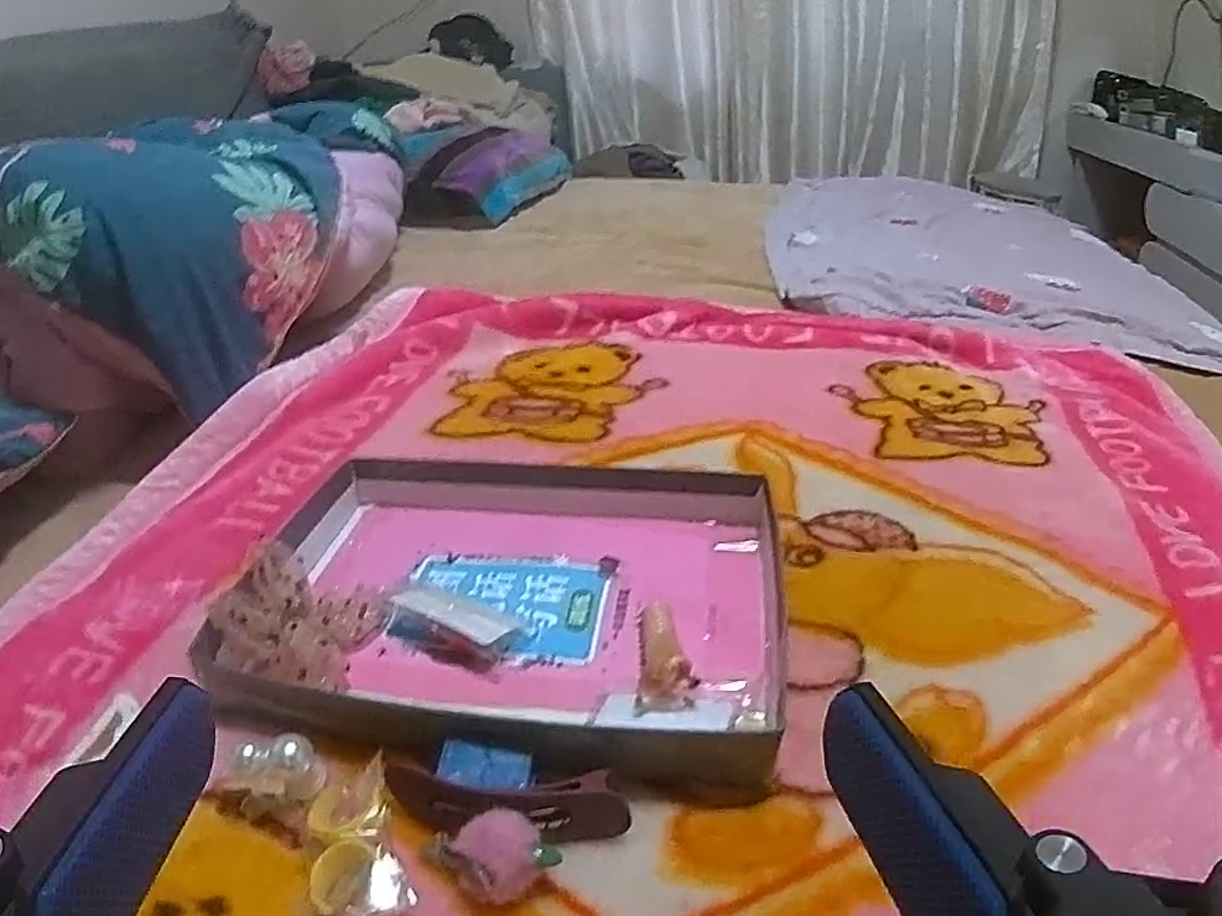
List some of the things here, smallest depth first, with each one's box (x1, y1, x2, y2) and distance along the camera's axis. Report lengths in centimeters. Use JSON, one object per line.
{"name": "pink plush hair tie", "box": [428, 808, 561, 906], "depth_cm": 26.8}
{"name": "pearl hair accessory", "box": [215, 733, 327, 819], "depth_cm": 31.6}
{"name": "blue card", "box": [435, 739, 534, 790], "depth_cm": 32.1}
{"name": "blue card", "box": [414, 556, 609, 665], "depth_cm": 44.3}
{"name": "shallow open box", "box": [192, 460, 785, 787], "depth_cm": 49.2}

